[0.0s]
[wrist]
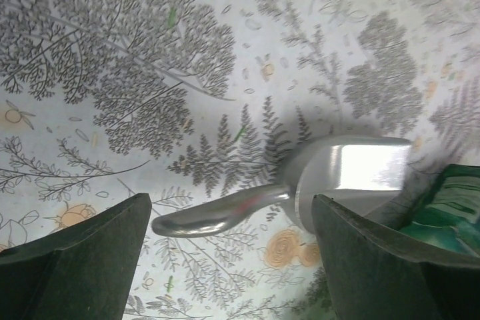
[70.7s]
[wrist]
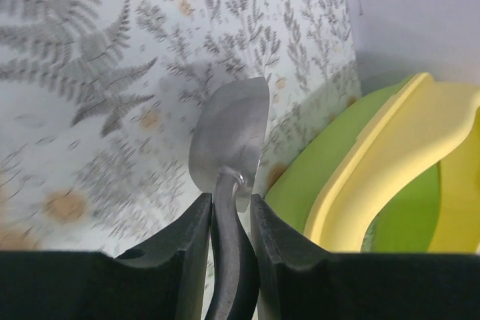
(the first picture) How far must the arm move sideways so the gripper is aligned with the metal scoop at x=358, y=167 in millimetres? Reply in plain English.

With respect to the gripper tips, the lateral displacement of the metal scoop at x=358, y=167 is 104 mm right.

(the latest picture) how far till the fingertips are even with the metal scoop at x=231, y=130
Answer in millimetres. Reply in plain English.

Ignoring sideways offset, the metal scoop at x=231, y=130 is ahead of the fingertips along the gripper's axis by 35 mm.

